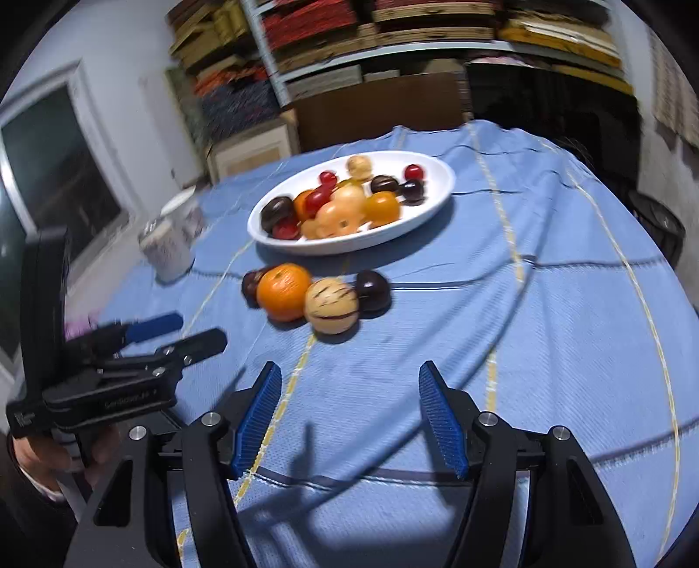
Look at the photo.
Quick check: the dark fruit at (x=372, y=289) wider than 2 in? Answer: no
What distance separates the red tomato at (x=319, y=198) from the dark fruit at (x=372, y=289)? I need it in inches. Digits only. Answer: 4.8
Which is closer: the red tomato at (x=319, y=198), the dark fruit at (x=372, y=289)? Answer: dark fruit
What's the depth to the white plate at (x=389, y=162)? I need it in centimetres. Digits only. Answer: 36.7
